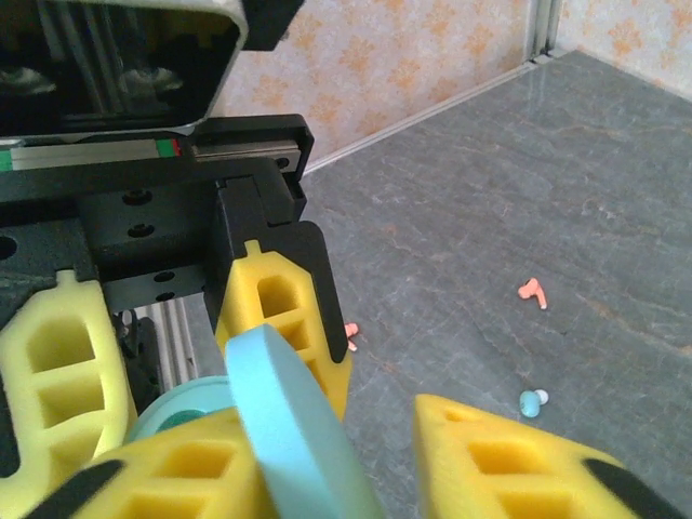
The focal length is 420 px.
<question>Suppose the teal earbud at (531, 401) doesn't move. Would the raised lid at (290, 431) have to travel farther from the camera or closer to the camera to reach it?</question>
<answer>Farther</answer>
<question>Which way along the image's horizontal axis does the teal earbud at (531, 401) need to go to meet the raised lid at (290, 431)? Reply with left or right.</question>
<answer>Left</answer>
